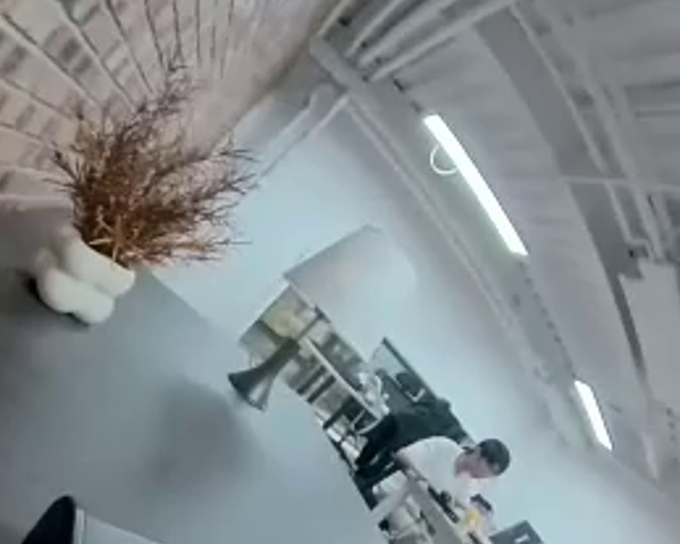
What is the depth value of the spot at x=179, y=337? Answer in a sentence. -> The camera is separated from the spot at x=179, y=337 by 66.1 cm.
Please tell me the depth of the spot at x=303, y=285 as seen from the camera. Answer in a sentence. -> The camera sees the spot at x=303, y=285 at a depth of 67.5 cm.
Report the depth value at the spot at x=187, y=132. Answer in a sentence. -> From the lens, the spot at x=187, y=132 is about 198.6 cm away.
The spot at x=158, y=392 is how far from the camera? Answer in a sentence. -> The distance between the lens and the spot at x=158, y=392 is 42.1 cm.
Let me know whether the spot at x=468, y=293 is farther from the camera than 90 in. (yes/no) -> Yes.
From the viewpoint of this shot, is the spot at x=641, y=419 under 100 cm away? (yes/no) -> No.
